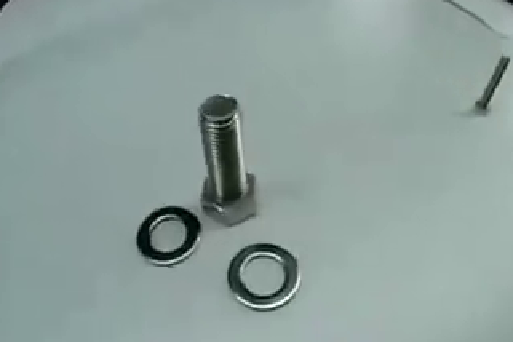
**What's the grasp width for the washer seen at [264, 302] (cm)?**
I'd estimate 3.7 cm.

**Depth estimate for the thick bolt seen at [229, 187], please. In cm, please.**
I'd estimate 17.3 cm.

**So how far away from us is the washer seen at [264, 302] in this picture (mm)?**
That's 165 mm.

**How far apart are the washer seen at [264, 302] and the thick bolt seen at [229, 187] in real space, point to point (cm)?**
6.1 cm

